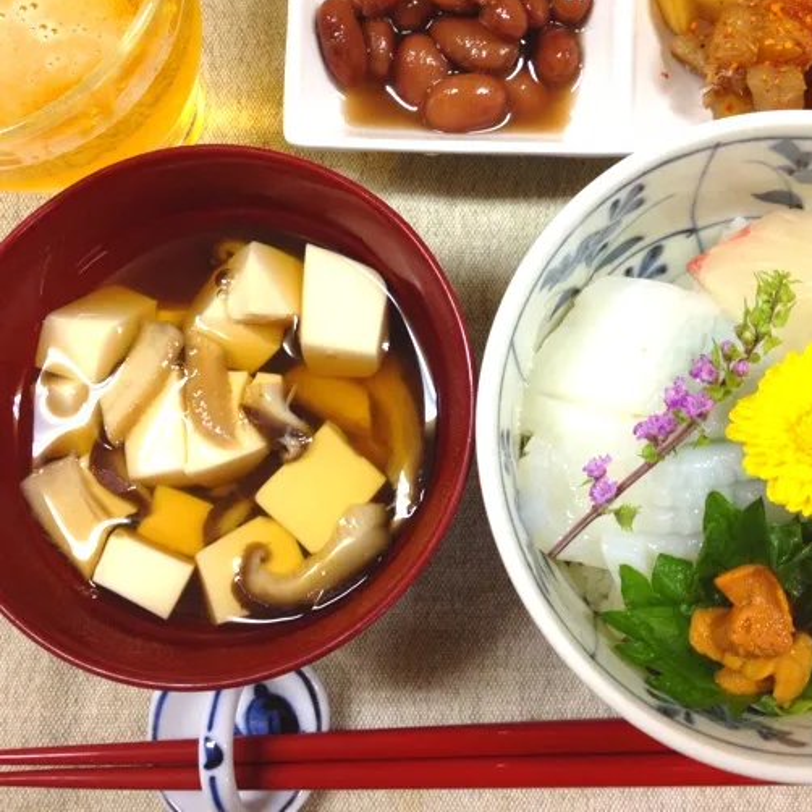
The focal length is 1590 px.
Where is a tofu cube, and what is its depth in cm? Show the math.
Position in the image: (342, 316)
Edges: (332, 253), (351, 376)
Size in pixels = √((351 - 332)² + (376 - 253)²) = 124 px
Physical size ≈ 3.2 cm
Depth = focal length · physical size / size in pixels = 1590 · 3.2 / 124 = 41.0 cm
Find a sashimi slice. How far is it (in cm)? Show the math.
Position in the image: (626, 345)
Edges: (529, 384), (718, 308)
Size in pixels = √((718 - 529)² + (384 - 308)²) = 204 px
Physical size ≈ 4.8 cm
Depth = focal length · physical size / size in pixels = 1590 · 4.8 / 204 = 37.4 cm
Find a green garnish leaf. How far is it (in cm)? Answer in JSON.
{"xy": [809, 579], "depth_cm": 35.9}
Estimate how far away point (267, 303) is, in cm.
41.6
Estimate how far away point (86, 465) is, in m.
0.415
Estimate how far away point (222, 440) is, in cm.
41.4
